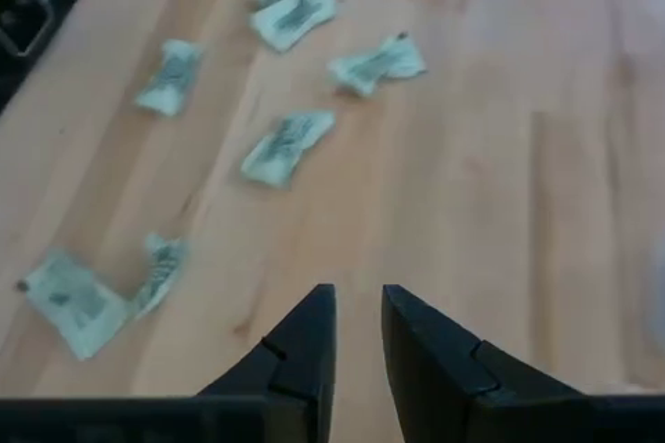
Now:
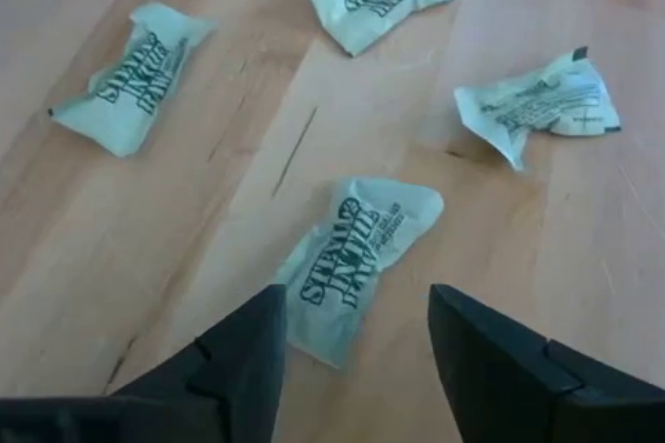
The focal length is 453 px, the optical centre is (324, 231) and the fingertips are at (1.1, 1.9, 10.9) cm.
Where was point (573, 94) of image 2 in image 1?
[398, 56]
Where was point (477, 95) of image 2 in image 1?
[347, 63]
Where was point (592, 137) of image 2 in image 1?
[408, 78]
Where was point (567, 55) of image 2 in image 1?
[394, 37]
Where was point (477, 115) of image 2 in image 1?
[346, 73]
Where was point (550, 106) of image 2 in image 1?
[386, 64]
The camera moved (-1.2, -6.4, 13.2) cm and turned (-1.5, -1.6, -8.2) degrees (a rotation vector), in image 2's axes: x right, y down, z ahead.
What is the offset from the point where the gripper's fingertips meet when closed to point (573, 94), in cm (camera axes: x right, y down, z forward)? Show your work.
Same point in image 1: (398, 56)
Lens distortion: small
Corrected for the turn = (398, 56) rotated by (1.5, 1.6, 8.2) degrees = (437, 55)
Parallax in x = 437 - 573 = -136 px
Pixels from centre = 437 - 324 = 113 px
Depth = (focal length × move right - pixels from centre × move ahead) / parallax = (453 × (-1.2) - 113 × 13.2) / (-136) = (-543.6 - 1491.6) / (-136) = -2035.2 / (-136) = 15.0 cm
Right of the camera = (x - centre x) × depth / focal length = (573 - 324) × 15.0 / 453 = 8.2 cm
Down from the camera = (y - centre y) × depth / focal length = (94 - 231) × 15.0 / 453 = -4.5 cm
Offset = (right, down, depth) - fingertips = (8.2, -4.5, 15.0) - (1.1, 1.9, 10.9) = (7.1, -6.4, 4.1) cm
Between the fingers? no
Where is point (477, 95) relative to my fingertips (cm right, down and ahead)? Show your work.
Same point in image 1: (347, 63)
Lens distortion: small
Corrected for the turn = (347, 63) rotated by (1.5, 1.6, 8.2) degrees = (385, 55)
Parallax in x = 385 - 477 = -92 px
Pixels from centre = 385 - 324 = 61 px
Depth = (focal length × move right - pixels from centre × move ahead) / parallax = (453 × (-1.2) - 61 × 13.2) / (-92) = (-543.6 - 805.2) / (-92) = -1348.8 / (-92) = 14.7 cm
Right of the camera = (x - centre x) × depth / focal length = (477 - 324) × 14.7 / 453 = 5.0 cm
Down from the camera = (y - centre y) × depth / focal length = (95 - 231) × 14.7 / 453 = -4.4 cm
Offset = (right, down, depth) - fingertips = (5.0, -4.4, 14.7) - (1.1, 1.9, 10.9) = (3.9, -6.3, 3.8) cm
Between the fingers? no
